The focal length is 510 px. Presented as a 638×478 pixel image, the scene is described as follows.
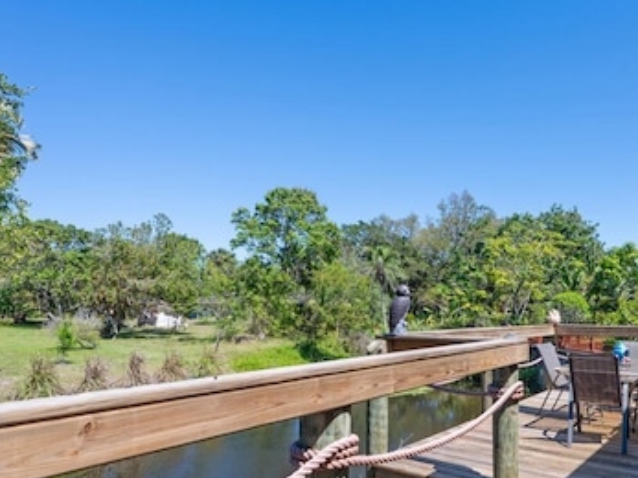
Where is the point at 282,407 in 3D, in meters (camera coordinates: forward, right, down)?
(1.62, -0.11, 0.54)

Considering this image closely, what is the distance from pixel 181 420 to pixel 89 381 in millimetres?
12697

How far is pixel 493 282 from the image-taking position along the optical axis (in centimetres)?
1839

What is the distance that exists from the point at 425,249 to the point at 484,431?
26.0 m

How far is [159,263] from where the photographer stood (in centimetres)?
2739

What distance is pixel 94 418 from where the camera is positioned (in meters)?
1.20

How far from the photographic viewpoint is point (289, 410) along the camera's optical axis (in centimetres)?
164

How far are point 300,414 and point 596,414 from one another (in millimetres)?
5104

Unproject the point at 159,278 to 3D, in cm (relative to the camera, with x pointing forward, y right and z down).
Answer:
(2712, -749, 212)

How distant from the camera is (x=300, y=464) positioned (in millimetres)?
1761

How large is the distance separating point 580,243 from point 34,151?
27.3m

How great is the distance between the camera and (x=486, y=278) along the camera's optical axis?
18.7 metres

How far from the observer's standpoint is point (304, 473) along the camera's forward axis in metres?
1.64

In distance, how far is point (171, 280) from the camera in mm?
27415

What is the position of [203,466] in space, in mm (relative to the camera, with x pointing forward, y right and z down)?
(10959, -2349, 4811)

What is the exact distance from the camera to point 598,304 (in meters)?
17.1

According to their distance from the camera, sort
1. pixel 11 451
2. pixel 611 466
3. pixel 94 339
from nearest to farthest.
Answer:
pixel 11 451 < pixel 611 466 < pixel 94 339

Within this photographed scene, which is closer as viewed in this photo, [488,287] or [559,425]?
[559,425]

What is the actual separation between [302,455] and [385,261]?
2631 cm

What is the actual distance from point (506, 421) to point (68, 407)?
2572 mm

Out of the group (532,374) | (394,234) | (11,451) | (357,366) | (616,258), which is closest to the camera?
(11,451)

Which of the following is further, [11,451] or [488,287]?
[488,287]

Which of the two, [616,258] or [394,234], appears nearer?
[616,258]
